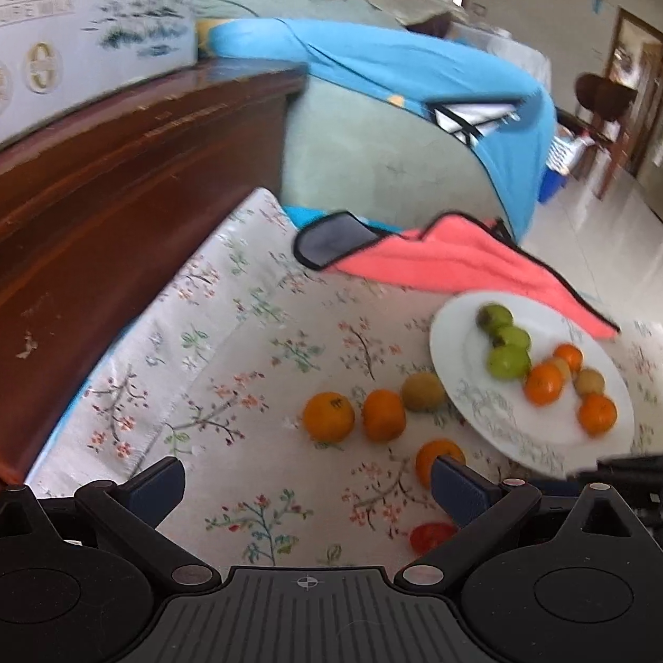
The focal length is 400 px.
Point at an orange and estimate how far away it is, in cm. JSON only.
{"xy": [329, 413], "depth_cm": 23.1}
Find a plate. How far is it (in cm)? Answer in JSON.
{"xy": [547, 439], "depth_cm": 24.9}
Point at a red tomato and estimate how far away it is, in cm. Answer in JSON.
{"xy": [429, 535], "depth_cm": 19.3}
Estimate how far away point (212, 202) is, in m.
0.318
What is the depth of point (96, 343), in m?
0.234
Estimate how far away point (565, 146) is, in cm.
121.5
